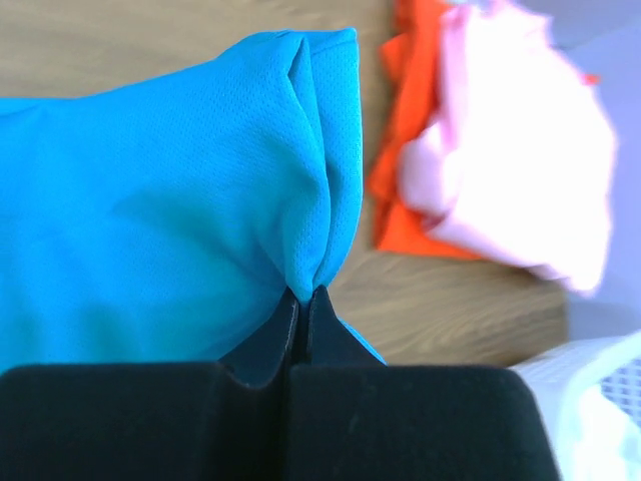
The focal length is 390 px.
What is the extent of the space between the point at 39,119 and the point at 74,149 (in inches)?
1.00

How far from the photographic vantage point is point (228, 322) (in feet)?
0.507

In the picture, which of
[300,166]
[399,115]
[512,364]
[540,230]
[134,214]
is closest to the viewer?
[300,166]

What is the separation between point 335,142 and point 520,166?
0.216m

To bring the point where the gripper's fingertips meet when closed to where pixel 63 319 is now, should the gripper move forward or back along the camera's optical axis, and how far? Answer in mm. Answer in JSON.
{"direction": "forward", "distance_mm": 19}

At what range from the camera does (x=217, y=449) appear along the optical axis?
39mm

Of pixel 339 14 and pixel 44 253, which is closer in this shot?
pixel 44 253

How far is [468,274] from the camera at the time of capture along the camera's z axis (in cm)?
34.8

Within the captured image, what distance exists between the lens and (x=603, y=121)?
0.381 metres

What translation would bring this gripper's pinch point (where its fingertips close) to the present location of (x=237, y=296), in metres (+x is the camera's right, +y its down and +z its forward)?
(-0.027, 0.001, 0.003)

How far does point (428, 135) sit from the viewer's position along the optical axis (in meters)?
0.248

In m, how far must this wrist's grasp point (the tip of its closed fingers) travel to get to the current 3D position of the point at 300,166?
0.051

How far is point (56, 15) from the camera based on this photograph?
7.33 inches

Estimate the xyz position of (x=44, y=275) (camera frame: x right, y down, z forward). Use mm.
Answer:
(-120, 14, 167)

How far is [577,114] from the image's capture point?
34.9 centimetres

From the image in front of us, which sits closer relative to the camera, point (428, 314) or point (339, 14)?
point (339, 14)

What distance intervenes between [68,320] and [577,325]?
0.490 m

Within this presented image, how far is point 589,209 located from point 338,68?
1.085 ft

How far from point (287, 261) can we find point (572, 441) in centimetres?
22.1

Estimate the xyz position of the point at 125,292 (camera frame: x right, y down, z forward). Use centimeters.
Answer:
(-8.3, 2.1, 16.4)

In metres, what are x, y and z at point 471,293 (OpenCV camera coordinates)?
(0.132, 0.045, 0.350)

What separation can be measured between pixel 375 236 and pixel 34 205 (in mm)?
203

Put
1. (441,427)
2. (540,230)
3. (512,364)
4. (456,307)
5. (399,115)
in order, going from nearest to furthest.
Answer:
1. (441,427)
2. (399,115)
3. (540,230)
4. (456,307)
5. (512,364)

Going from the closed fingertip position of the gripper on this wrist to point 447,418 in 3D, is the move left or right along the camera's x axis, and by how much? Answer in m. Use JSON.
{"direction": "right", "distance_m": 0.016}

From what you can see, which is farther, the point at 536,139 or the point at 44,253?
the point at 536,139

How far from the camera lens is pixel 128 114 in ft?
0.466

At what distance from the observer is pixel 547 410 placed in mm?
238
